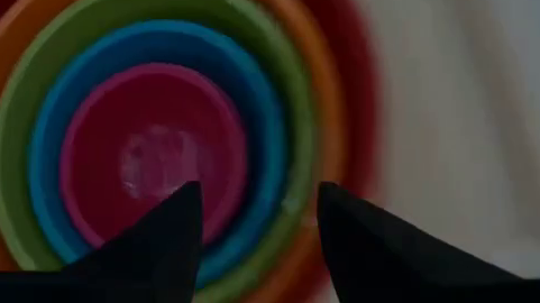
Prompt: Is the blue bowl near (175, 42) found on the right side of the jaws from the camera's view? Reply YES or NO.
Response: NO.

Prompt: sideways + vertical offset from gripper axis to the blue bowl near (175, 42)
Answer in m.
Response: 0.040 m to the left / 0.030 m up.

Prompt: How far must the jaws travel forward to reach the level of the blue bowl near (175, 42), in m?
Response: About 0.126 m.

